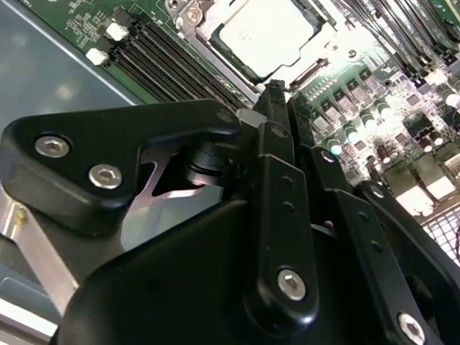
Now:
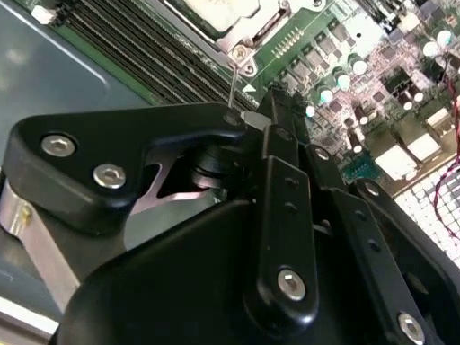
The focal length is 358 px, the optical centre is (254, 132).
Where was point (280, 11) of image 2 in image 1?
[318, 60]
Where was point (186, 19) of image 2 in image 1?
[229, 64]
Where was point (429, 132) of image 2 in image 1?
[446, 172]
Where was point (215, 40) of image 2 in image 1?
[255, 84]
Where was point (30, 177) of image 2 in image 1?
on the gripper
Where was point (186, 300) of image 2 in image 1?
on the gripper
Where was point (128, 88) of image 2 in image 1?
hidden
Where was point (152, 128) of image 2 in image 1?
on the gripper
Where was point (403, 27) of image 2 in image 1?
[430, 81]
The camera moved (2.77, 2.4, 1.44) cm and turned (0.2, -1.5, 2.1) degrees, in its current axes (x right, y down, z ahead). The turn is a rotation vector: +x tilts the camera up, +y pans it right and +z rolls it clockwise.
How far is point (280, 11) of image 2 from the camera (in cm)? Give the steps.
Match in image 1: (318, 60)
Lens distortion: small
With the camera's turn undone = (318, 60) rotated by (-0.2, 1.5, -2.1) degrees = (325, 58)
Parallax in y = 58 − 11 = 47 px
Pixels from centre = 58 − 132 = -74 px
Depth = (focal length × move down − pixels from centre × move ahead) ÷ parallax = (358 × 2.4 − (-74) × 1.44) ÷ 47 = (859.2 − (-106.56)) ÷ 47 = 965.76 ÷ 47 = 20.5 cm
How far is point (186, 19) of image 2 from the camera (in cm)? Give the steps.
Match in image 1: (229, 64)
Lens distortion: small
With the camera's turn undone = (229, 64) rotated by (-0.2, 1.5, -2.1) degrees = (236, 66)
Parallax in x = 236 − 186 = 50 px
Pixels from centre = 236 − 254 = -18 px
Depth = (focal length × move right − pixels from centre × move ahead) ÷ parallax = (358 × 2.77 − (-18) × 1.44) ÷ 50 = (991.66 − (-25.92)) ÷ 50 = 1017.58 ÷ 50 = 20.4 cm
